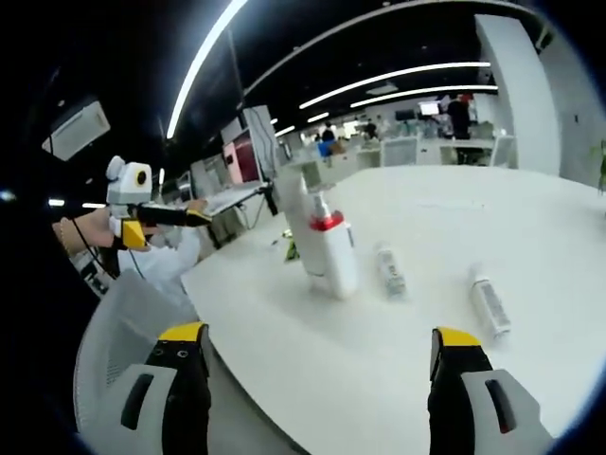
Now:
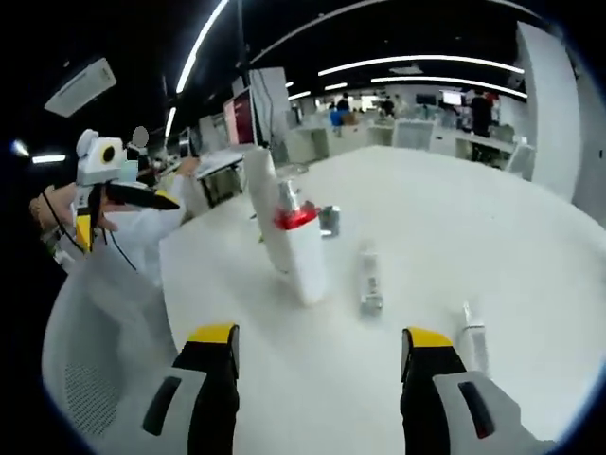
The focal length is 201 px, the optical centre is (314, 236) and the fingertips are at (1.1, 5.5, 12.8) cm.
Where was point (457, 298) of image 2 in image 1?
[464, 269]
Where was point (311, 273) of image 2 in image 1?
[345, 268]
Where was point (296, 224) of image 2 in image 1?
[332, 225]
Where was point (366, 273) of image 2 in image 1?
[386, 263]
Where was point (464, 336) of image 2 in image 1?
[475, 291]
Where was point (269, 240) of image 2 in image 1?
[303, 249]
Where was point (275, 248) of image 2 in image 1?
[309, 255]
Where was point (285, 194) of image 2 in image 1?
[318, 205]
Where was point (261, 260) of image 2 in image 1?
[290, 274]
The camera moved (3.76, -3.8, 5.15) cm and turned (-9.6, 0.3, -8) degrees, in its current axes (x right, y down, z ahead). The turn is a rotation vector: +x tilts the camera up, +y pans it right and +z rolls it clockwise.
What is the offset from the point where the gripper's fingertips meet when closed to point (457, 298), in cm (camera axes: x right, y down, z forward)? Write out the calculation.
Match in image 1: (464, 269)
Lens distortion: significant, but it mostly cancels in the depth
Without the rotation = (464, 269) rotated by (9.6, -0.3, 8) degrees = (456, 255)
Shift in y = 255 - 298 = -43 px
Pixels from centre = 255 - 236 = 19 px
Depth = (focal length * move down - pixels from centre * move ahead) / shift = (201 * (-3.8) - 19 * 5.15) / (-43) = (-763.8 - 97.85) / (-43) = -861.65 / (-43) = 20.0 cm
Right of the camera: about 18.4 cm
Down from the camera: about 8.0 cm
Offset = (right, down, depth) - fingertips = (18.4, 8.0, 20.0) - (1.1, 5.5, 12.8) = (17.3, 2.5, 7.2) cm
Would the fingertips close on that exact spot? no
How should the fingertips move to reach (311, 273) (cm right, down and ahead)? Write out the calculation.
Match in image 1: (345, 268)
Lens distortion: small
Without the rotation = (345, 268) rotated by (9.6, -0.3, 8) degrees = (341, 238)
Shift in y = 238 - 273 = -35 px
Pixels from centre = 238 - 236 = 2 px
Depth = (focal length * move down - pixels from centre * move ahead) / shift = (201 * (-3.8) - 2 * 5.15) / (-35) = (-763.8 - 10.3) / (-35) = -774.1 / (-35) = 22.1 cm
Right of the camera = (x - centre x) * depth / focal length = (311 - 314) * 22.1 / 201 = -0.3 cm
Down from the camera = (y - centre y) * depth / focal length = (273 - 236) * 22.1 / 201 = 4.1 cm
Offset = (right, down, depth) - fingertips = (-0.3, 4.1, 22.1) - (1.1, 5.5, 12.8) = (-1.4, -1.4, 9.3) cm
Would the fingertips close on that exact spot? no
